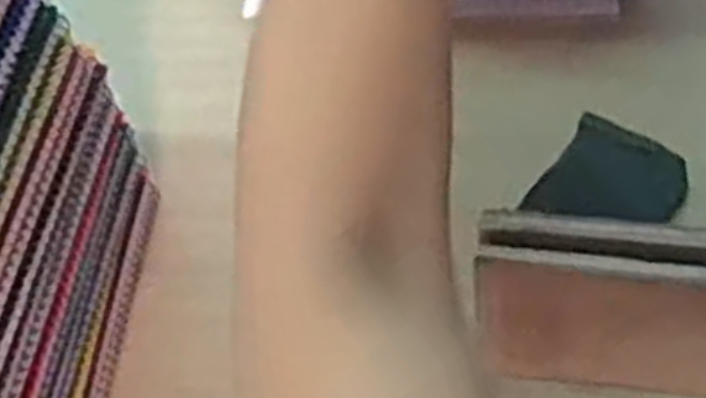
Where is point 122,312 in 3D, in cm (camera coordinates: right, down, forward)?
(-12.9, 6.4, 61.8)

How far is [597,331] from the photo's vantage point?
0.499 m

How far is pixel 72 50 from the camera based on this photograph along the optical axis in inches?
21.39

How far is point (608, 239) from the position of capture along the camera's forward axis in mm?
478

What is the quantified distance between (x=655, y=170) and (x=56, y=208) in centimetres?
32.9

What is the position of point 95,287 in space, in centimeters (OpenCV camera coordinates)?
(-13.6, 4.8, 58.9)

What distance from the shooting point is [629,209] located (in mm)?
623

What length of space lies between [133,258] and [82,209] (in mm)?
69

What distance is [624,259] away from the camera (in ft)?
1.550

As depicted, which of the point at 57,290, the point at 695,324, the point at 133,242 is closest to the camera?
the point at 695,324

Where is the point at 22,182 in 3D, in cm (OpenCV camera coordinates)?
(-14.8, -0.7, 50.3)

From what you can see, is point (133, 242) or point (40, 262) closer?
point (40, 262)

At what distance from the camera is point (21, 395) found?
50.2 cm

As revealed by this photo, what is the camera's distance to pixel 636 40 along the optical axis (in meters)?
0.727

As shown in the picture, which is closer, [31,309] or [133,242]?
[31,309]

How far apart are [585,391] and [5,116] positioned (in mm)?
308

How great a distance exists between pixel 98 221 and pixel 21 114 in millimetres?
97

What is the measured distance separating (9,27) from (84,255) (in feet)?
0.415

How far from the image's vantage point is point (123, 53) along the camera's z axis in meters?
0.763

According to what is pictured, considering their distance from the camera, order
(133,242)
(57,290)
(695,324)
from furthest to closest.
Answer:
1. (133,242)
2. (57,290)
3. (695,324)

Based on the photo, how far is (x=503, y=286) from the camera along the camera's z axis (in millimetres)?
493

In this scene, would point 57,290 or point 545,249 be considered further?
point 57,290

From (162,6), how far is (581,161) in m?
0.334
